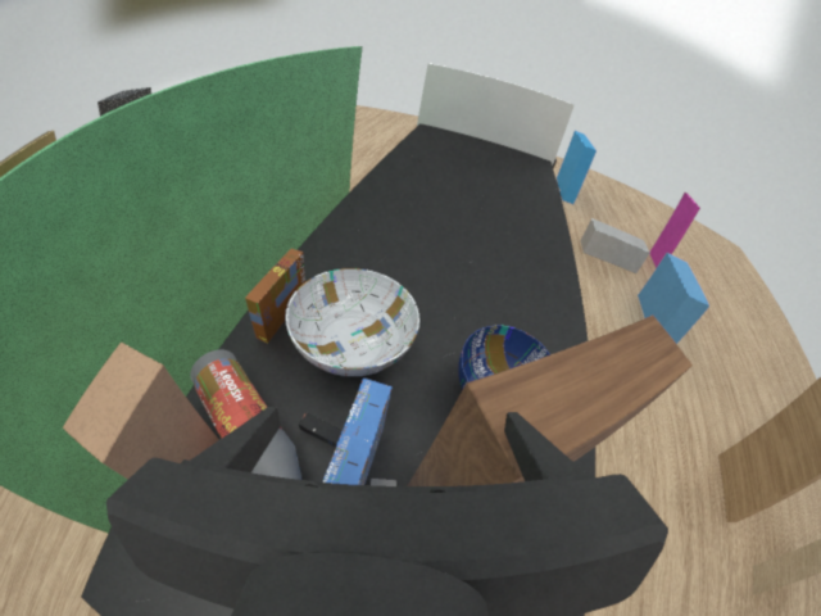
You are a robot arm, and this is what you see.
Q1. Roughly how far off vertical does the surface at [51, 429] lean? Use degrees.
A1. 0 degrees

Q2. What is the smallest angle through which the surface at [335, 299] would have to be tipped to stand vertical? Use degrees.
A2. 43 degrees

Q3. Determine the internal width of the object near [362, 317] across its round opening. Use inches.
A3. 6.3 inches

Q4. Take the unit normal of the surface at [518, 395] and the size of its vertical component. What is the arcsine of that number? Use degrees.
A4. 90 degrees

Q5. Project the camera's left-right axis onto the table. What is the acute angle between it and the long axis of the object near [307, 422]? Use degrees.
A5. 21 degrees

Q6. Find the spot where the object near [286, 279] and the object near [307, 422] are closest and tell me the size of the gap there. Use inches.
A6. 4.8 inches

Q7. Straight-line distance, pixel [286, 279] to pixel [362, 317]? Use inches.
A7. 4.7 inches

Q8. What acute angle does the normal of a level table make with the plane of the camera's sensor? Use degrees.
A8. 46 degrees

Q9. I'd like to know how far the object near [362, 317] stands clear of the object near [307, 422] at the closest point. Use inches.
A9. 2.1 inches

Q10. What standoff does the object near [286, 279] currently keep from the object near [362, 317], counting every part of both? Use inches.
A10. 0.9 inches

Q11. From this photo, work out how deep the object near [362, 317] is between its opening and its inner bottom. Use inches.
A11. 2.3 inches

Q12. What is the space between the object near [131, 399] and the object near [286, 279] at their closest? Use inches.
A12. 5.9 inches

